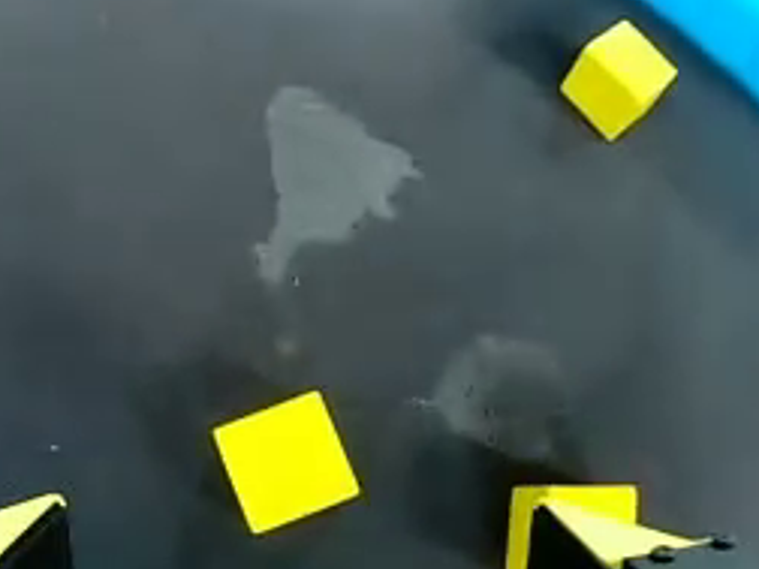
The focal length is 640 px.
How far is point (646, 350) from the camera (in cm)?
20.3
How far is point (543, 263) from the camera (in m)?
0.212
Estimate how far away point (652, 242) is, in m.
0.216
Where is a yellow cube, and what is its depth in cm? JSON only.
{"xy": [284, 459], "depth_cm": 16.1}
